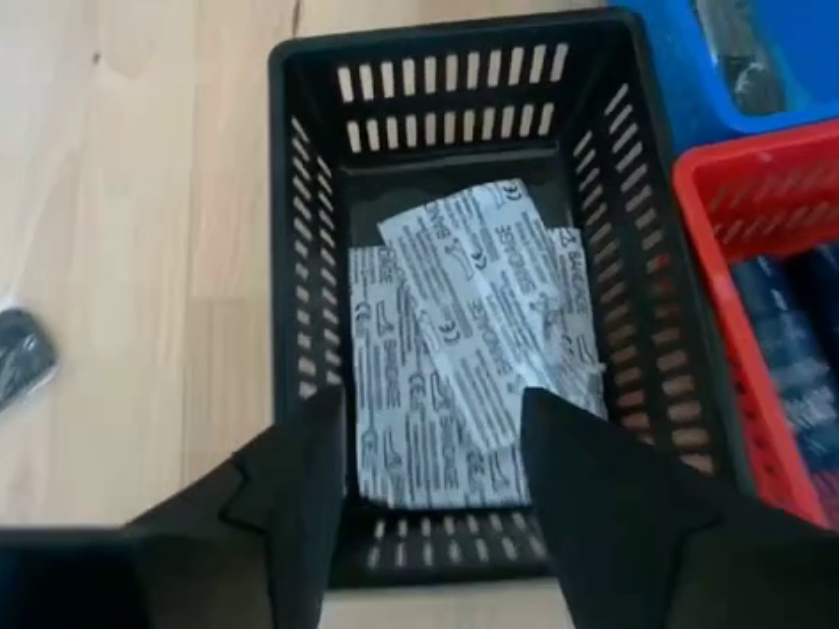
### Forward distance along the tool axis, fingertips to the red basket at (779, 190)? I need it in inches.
about 3.0 inches

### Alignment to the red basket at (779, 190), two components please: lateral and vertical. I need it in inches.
right by 4.2 inches and up by 1.2 inches

